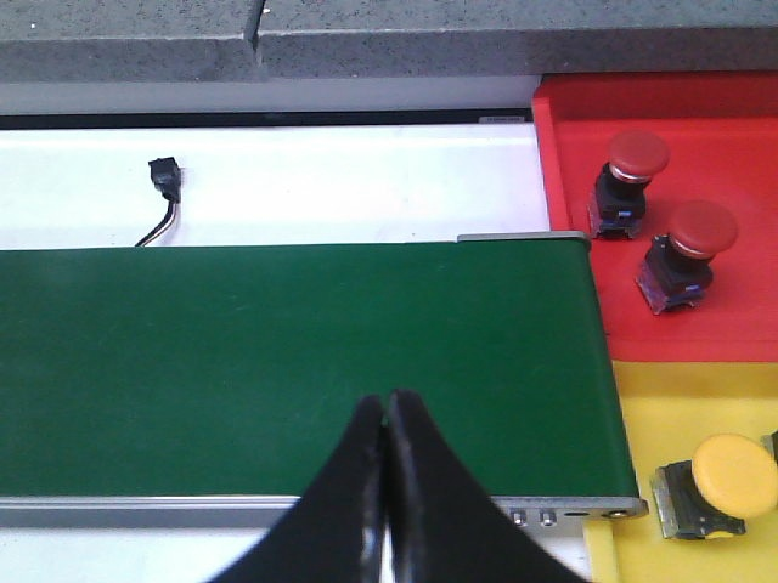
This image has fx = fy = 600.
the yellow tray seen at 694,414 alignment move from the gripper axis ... right 0.183 m / down 0.135 m
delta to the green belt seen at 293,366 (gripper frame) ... left 0.053 m / down 0.087 m / forward 0.187 m
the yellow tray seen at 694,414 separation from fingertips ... 0.313 m
